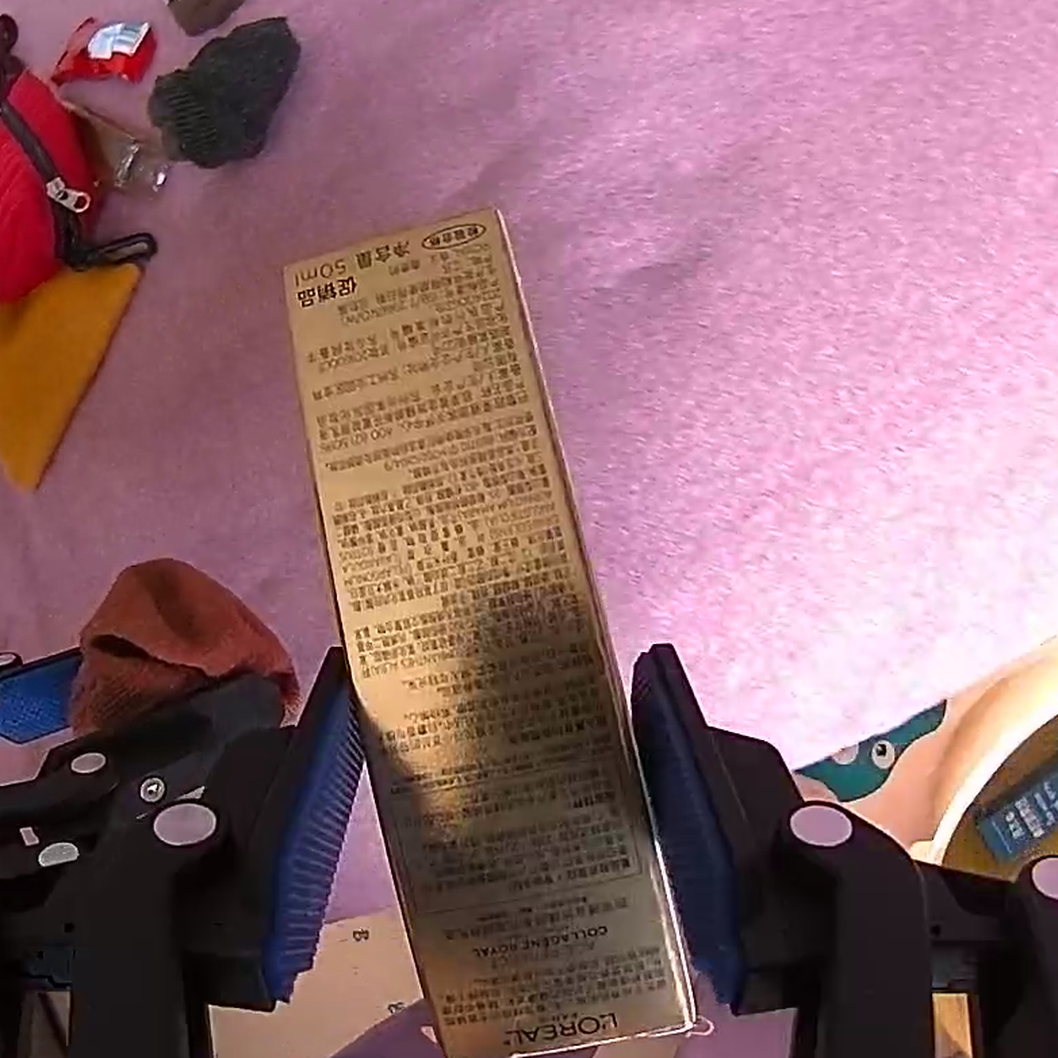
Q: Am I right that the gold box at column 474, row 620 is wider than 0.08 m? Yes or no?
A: no
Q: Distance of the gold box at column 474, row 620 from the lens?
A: ~0.11 m
